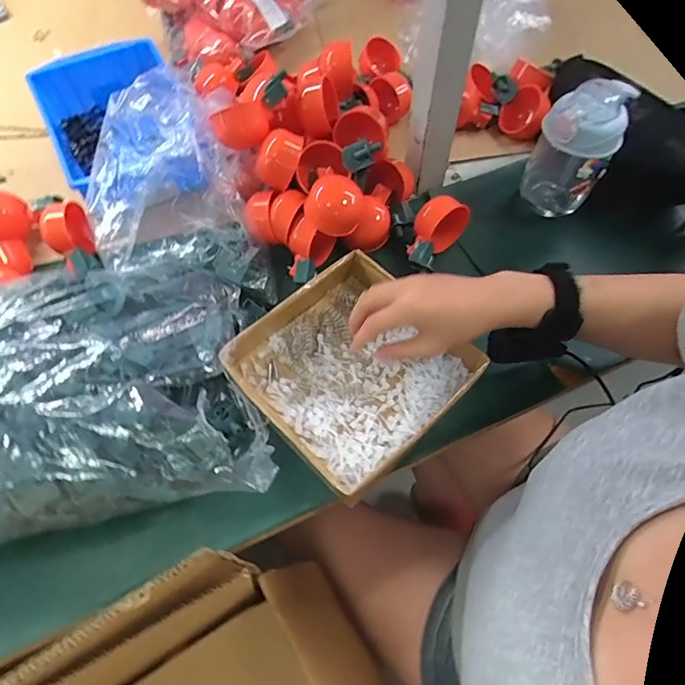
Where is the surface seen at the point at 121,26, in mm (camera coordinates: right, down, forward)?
(-366, -523, 772)

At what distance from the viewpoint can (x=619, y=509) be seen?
0.25 metres

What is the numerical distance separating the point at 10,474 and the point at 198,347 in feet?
0.58

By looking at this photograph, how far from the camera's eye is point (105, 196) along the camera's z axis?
47.1cm

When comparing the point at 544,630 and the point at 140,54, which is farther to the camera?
the point at 140,54

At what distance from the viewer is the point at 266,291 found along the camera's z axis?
0.53m

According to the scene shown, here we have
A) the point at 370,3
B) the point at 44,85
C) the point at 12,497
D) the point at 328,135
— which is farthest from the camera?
the point at 370,3

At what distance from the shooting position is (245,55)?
688 mm

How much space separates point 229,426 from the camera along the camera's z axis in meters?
0.45

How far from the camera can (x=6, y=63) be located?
780mm

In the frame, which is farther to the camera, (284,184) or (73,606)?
(284,184)

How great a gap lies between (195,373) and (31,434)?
129 mm

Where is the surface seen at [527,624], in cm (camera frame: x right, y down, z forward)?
(10.6, 16.1, 26.7)

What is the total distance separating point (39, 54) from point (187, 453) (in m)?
0.78

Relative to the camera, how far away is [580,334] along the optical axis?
41.0 cm

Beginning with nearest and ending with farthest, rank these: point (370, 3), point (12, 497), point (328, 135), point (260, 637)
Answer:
point (12, 497)
point (260, 637)
point (328, 135)
point (370, 3)

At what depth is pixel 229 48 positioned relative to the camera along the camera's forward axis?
68.5cm

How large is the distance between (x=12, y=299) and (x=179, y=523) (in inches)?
9.84

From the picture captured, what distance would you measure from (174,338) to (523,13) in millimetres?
653

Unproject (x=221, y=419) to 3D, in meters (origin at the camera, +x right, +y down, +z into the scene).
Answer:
(-0.117, 0.074, 0.449)

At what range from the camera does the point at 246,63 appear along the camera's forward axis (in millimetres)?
685

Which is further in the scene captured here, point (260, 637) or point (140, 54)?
point (140, 54)

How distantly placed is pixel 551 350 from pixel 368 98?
416 millimetres
